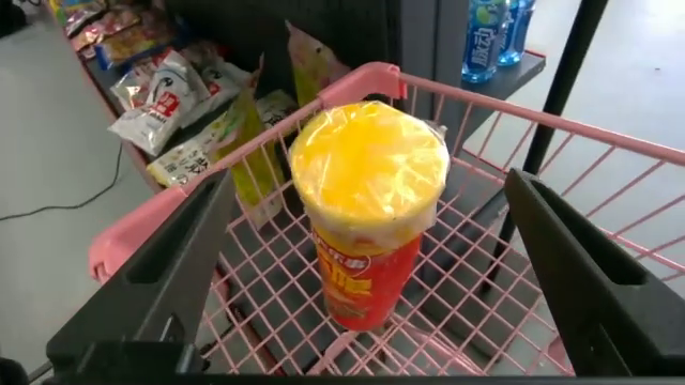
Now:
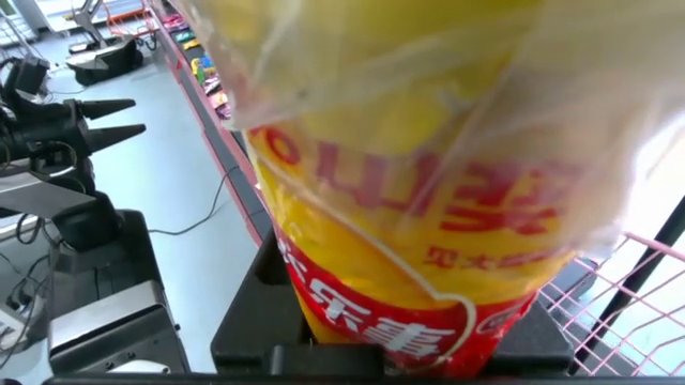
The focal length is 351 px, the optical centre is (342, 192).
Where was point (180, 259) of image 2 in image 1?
[81, 234]
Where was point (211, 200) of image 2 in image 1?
[114, 166]
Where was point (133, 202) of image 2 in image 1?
[23, 180]
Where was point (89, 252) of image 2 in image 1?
out of view
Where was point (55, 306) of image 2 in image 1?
out of view
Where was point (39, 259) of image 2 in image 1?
out of view
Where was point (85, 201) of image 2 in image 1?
out of view
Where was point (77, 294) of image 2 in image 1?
out of view
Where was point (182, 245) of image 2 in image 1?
[83, 219]
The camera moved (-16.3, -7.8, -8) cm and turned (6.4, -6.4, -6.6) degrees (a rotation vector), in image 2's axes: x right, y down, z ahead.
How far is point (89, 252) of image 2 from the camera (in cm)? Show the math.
Match in image 1: out of view, so can't triangulate
Depth by eye ~ 55.2 cm
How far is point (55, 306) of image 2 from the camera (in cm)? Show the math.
Match in image 1: out of view, so can't triangulate
Depth by eye ~ 48.0 cm
